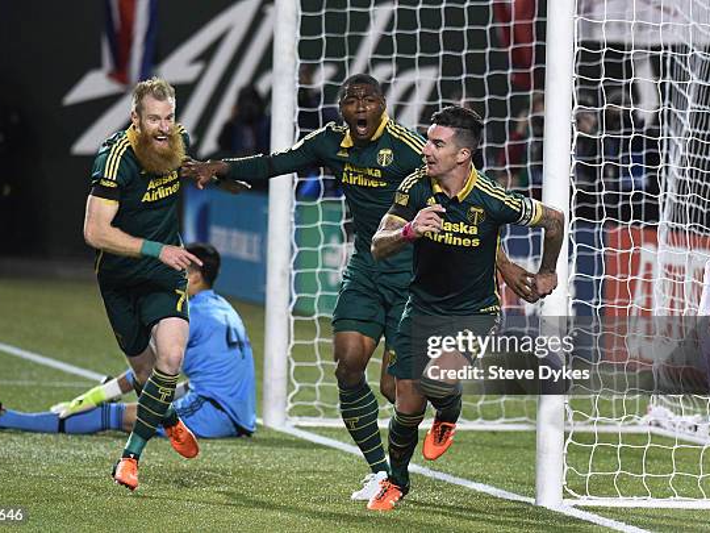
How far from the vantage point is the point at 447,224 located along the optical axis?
1453cm

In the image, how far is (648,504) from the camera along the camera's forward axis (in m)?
15.9

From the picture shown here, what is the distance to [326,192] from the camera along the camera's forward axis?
31843mm

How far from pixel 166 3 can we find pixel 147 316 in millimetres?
23820

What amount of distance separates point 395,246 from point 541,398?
1674 millimetres

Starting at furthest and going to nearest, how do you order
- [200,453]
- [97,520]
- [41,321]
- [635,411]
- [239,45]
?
[239,45] → [41,321] → [635,411] → [200,453] → [97,520]

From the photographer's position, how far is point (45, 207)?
4067cm

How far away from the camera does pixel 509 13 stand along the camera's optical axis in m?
30.2

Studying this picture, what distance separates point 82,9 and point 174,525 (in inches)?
1052

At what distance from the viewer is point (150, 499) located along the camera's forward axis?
15285 mm

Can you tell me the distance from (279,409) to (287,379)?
1.63 metres

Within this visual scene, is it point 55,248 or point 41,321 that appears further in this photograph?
point 55,248

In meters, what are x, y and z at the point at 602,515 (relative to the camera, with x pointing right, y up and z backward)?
(1.12, -1.12, -15.24)

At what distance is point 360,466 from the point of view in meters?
17.8

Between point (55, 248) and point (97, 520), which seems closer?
point (97, 520)

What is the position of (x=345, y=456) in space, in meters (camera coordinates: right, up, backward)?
(-0.05, -1.04, -18.55)

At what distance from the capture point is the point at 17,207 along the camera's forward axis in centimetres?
4089

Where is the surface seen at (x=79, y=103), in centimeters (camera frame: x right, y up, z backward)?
(-327, 194, -4008)

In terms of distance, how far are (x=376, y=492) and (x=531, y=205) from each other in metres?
1.60

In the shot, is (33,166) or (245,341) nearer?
(245,341)

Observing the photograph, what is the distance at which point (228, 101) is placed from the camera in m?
38.6

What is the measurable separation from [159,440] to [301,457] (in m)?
1.04

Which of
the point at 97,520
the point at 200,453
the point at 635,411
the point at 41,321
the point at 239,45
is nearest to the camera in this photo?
the point at 97,520
